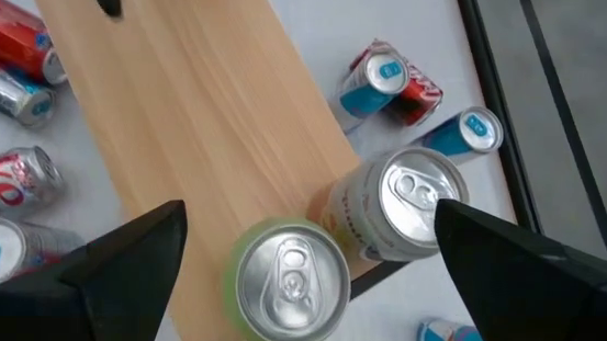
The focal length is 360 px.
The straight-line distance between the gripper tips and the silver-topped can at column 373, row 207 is 89 mm.
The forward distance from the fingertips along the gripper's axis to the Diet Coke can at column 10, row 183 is 212 mm.
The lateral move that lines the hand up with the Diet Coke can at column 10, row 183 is 268 mm to the left.
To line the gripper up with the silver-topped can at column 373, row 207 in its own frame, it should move 39 mm to the right and 34 mm down.
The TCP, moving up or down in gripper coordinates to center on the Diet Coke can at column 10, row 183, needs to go 83 mm down.
